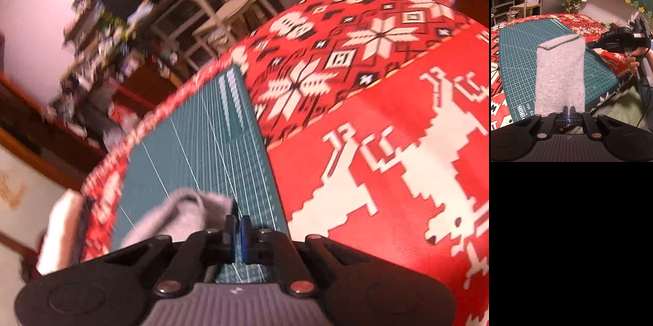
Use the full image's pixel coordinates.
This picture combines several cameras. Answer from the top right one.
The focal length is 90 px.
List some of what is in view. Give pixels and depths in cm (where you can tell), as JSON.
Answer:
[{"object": "grey ribbed knit garment", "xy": [560, 74]}, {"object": "green gridded cutting mat", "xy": [520, 52], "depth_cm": 23.0}]

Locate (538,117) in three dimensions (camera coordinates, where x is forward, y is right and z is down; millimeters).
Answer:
(84, -34, 37)

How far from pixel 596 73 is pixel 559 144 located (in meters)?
0.23

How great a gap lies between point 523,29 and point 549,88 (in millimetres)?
322

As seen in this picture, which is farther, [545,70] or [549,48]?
[549,48]

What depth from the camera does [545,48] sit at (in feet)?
0.76

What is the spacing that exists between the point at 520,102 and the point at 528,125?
0.340 ft

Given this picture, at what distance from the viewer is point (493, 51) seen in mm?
209

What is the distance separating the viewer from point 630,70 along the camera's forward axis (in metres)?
0.21

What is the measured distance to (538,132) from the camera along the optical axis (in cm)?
5.8

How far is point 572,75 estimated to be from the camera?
0.20 metres

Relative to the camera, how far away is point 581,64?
23.8cm

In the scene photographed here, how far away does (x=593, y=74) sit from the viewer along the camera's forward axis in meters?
0.25

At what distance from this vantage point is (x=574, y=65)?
0.22 m

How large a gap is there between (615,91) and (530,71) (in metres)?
0.24

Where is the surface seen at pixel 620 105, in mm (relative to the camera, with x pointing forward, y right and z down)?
(273, 162, 81)

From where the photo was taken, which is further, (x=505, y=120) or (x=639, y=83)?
(x=639, y=83)

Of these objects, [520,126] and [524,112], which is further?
[524,112]
